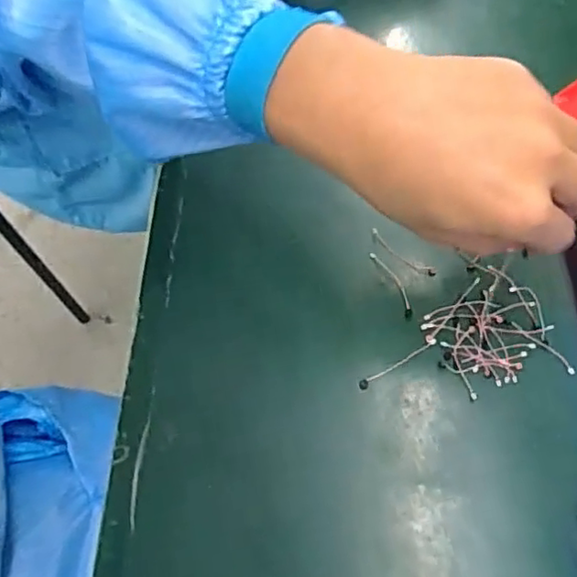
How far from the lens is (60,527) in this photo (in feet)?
1.42

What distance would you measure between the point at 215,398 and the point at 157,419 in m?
0.03

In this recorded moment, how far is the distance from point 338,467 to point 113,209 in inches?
19.57

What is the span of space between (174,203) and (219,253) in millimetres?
45

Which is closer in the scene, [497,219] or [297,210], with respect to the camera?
[497,219]

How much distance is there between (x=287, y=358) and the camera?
35.3 centimetres

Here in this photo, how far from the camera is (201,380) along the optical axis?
1.156 feet

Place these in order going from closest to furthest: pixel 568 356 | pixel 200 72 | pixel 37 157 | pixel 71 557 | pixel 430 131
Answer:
pixel 430 131 → pixel 200 72 → pixel 568 356 → pixel 71 557 → pixel 37 157

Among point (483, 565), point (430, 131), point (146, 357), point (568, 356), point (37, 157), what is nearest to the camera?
point (430, 131)

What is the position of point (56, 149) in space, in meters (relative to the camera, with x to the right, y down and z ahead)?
(-0.226, -0.141, 0.655)

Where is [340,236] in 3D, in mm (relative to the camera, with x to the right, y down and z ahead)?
(33, -32, 376)

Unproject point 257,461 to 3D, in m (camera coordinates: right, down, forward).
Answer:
(-0.014, 0.088, 0.327)

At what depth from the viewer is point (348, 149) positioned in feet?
0.78

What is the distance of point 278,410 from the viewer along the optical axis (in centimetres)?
33.9

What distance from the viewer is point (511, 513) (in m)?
0.30

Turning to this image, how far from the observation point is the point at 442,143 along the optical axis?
22.5 centimetres

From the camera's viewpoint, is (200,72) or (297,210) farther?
(297,210)

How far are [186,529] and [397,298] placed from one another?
0.16m

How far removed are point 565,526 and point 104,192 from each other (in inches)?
22.80

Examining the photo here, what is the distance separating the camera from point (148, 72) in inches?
9.97

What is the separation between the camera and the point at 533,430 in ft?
1.02

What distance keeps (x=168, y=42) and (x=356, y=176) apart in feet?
0.29

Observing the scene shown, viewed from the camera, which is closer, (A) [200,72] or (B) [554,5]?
(A) [200,72]
